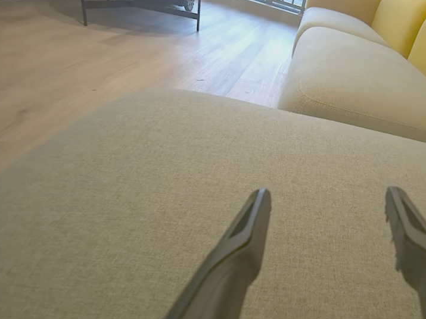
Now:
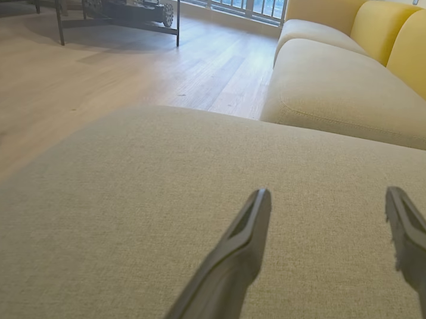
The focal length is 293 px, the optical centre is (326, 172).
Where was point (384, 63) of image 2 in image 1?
[406, 56]
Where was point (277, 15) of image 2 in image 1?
[298, 2]
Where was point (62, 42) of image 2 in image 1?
[85, 23]
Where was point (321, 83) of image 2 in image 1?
[341, 73]
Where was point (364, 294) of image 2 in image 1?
[383, 298]
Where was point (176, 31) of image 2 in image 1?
[196, 16]
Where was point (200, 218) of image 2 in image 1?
[215, 208]
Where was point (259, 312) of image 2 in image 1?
[273, 311]
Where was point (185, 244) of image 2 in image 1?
[199, 234]
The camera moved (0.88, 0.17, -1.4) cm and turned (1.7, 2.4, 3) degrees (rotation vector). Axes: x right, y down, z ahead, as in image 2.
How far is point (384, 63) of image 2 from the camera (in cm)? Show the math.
Match in image 1: (406, 56)
Lens distortion: small
Corrected for the turn = (406, 56) rotated by (-1.7, -2.4, -3) degrees = (386, 63)
Disparity in x = 386 - 384 = 2 px, too small to triangulate
Depth by eye ≈ 177.2 cm
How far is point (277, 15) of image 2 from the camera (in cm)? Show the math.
Match in image 1: (298, 2)
Lens distortion: small
Corrected for the turn = (298, 2) rotated by (-1.7, -2.4, -3) degrees = (278, 15)
Disparity in x = 278 - 277 = 1 px, too small to triangulate
Depth by eye ≈ 364.2 cm
